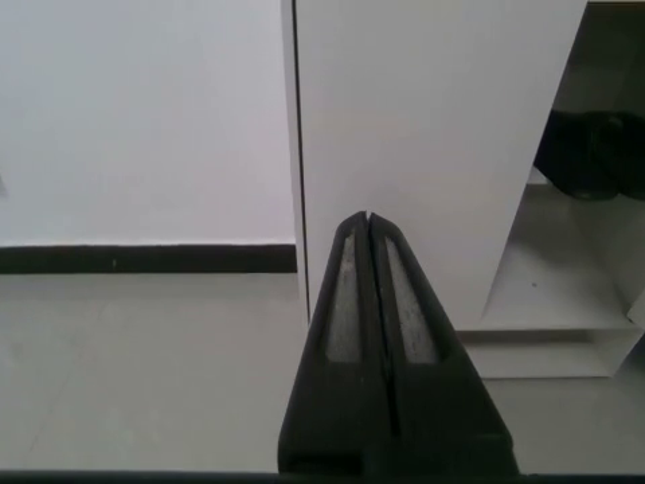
Prompt: What's the depth of the black slippers at (602, 153) in this frame? Use centimetres. Digits only.
Response: 54.5

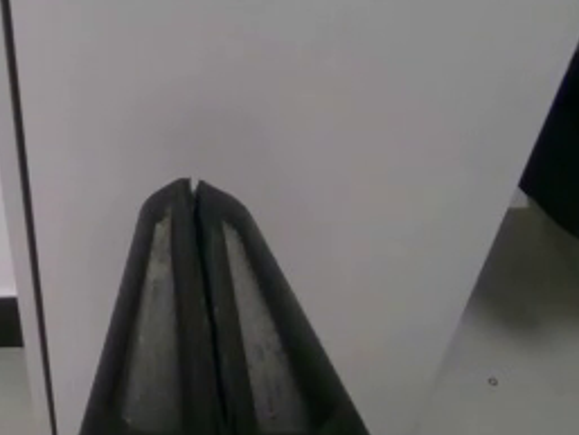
Prompt: What's the depth of the point at (575, 285) in this frame? Use centimetres. Digits only.
Response: 73.7

